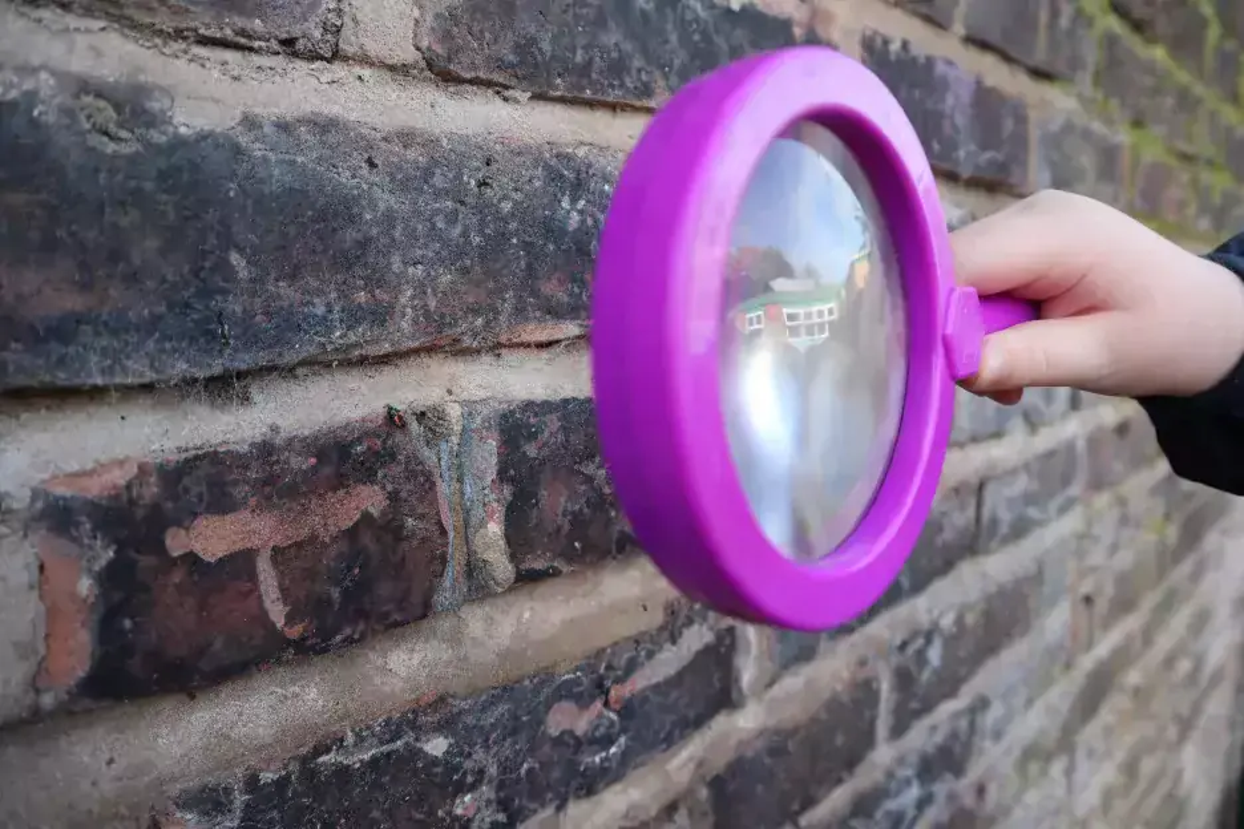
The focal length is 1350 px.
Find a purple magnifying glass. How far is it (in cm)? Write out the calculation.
Pixel: (779, 338)
Edge pixels: (779, 625), (783, 51)
Size in the image = sqrt((783 - 779)^2 + (625 - 51)^2) = 574 px
Real size: about 11.6 cm
Depth = focal length * real size / size in the image = 1350 * 11.6 / 574 = 27.3 cm
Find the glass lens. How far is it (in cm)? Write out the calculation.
Pixel: (812, 342)
Edge pixels: (808, 122), (812, 557)
Size in the image = sqrt((812 - 808)^2 + (557 - 122)^2) = 435 px
Real size: about 9.4 cm
Depth = focal length * real size / size in the image = 1350 * 9.4 / 435 = 29.2 cm
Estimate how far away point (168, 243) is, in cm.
26.1
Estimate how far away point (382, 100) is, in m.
0.296
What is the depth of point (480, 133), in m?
0.314
